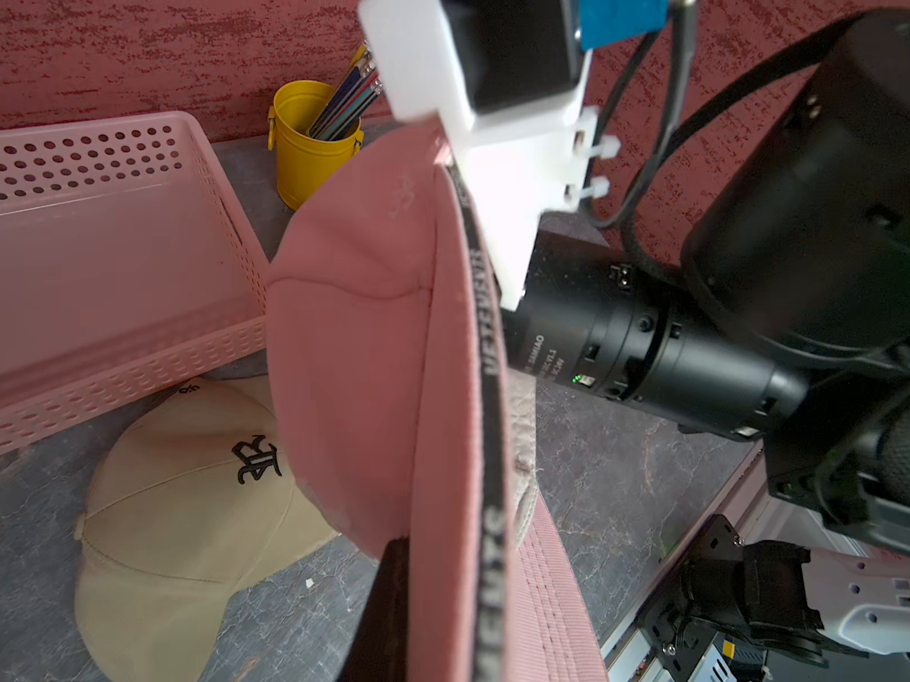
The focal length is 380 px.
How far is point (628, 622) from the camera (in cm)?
42.8
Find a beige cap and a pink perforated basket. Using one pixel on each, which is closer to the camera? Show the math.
Beige cap: at (183, 536), depth ≈ 27.0 cm
Pink perforated basket: at (74, 261), depth ≈ 39.7 cm
Compare the depths: 27.0 < 39.7
Closer: beige cap
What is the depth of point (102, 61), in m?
0.398
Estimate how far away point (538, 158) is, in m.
0.101
